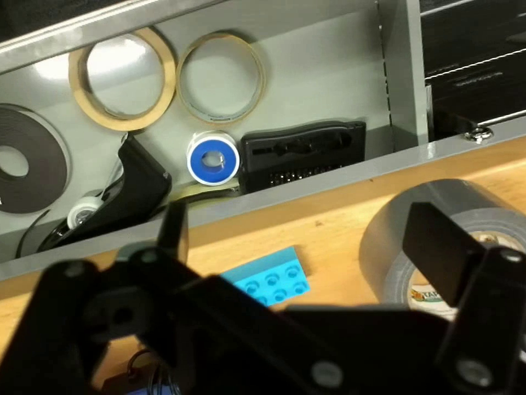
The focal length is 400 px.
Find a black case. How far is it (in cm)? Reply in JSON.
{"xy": [303, 153], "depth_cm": 41.0}
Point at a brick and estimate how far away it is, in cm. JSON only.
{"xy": [272, 277], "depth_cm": 30.0}
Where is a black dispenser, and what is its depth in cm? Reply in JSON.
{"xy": [120, 192], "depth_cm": 39.6}
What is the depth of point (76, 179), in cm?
43.3
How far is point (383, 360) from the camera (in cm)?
8.0
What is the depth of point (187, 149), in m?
0.421
